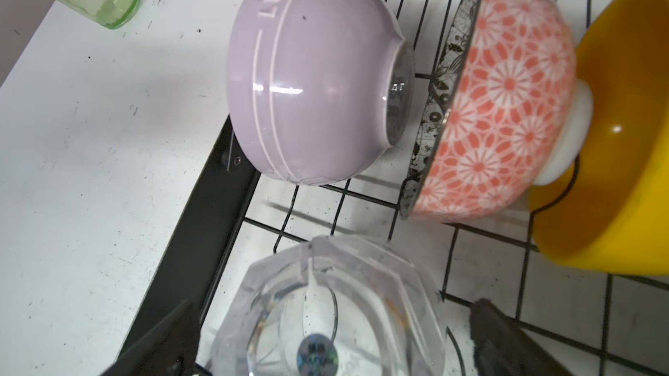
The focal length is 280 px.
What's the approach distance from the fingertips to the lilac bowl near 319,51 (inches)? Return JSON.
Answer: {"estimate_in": 2.2}
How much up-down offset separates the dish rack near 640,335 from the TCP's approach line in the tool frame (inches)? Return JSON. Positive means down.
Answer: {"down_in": 2.1}
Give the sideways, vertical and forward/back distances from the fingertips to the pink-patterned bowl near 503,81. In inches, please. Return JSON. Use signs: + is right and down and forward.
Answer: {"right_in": 2.1, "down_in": -2.7, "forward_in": 1.0}
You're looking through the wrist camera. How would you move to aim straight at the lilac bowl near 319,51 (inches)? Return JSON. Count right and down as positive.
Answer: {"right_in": -0.2, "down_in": -2.9}
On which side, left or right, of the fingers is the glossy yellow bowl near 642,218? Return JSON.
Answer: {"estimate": "right"}
